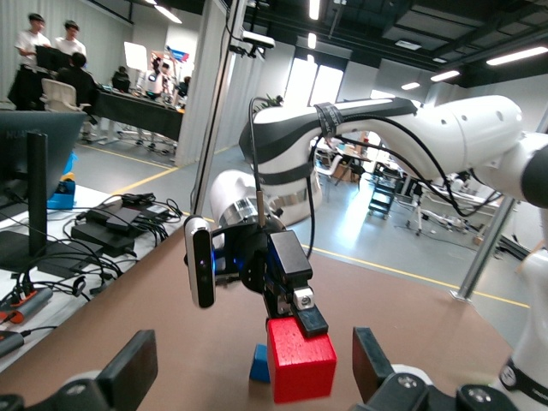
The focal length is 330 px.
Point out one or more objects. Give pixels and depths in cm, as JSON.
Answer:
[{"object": "blue cube", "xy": [259, 364], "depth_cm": 66.8}, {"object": "red block", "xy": [300, 368], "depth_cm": 31.5}]

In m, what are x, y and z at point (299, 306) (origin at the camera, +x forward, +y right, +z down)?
(0.361, 0.025, 0.106)

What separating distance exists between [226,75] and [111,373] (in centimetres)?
129.4

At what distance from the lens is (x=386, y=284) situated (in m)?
1.315

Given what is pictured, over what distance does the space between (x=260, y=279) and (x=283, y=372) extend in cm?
13.1

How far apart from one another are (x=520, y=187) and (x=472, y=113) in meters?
0.142

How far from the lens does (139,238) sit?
1168 millimetres

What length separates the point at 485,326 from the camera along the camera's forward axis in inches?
46.78

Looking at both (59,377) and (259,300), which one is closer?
(59,377)

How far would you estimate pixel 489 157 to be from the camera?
0.537 m

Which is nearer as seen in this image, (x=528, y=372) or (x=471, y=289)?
(x=528, y=372)

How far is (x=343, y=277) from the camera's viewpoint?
1274 millimetres

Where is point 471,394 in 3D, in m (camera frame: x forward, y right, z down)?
(0.096, 0.057, 0.054)

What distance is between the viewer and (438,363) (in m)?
0.906

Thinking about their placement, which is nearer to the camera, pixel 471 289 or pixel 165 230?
pixel 165 230

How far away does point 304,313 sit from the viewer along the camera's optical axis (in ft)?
1.173

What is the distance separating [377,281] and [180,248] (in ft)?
2.541

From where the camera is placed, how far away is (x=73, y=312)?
29.11 inches
